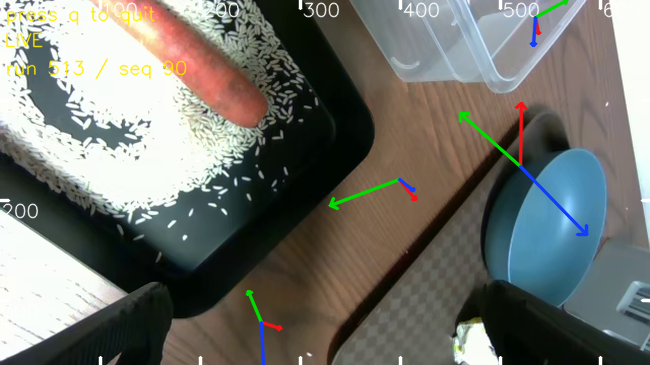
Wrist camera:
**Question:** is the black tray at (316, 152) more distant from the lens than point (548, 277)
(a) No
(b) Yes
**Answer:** a

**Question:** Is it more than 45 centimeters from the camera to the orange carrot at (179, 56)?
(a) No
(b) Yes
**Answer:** a

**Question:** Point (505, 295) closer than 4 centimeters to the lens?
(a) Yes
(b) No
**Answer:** b

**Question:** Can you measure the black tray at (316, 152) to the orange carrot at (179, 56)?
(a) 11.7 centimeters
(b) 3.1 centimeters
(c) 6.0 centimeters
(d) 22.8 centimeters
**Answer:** a

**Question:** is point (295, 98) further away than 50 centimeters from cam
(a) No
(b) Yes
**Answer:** a

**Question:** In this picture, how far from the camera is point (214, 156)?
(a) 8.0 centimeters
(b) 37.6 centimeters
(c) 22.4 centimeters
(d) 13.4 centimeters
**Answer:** c

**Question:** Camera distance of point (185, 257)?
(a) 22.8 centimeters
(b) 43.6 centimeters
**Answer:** a

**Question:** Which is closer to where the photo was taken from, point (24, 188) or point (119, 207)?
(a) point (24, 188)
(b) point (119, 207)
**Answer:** a

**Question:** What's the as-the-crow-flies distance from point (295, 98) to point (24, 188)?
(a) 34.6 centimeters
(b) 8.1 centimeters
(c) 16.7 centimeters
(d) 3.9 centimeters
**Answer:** c

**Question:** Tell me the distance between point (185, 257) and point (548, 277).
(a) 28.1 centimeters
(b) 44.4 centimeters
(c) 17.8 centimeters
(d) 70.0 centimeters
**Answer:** b

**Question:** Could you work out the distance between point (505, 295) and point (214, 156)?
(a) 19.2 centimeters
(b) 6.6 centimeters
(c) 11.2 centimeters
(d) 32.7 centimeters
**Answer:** a

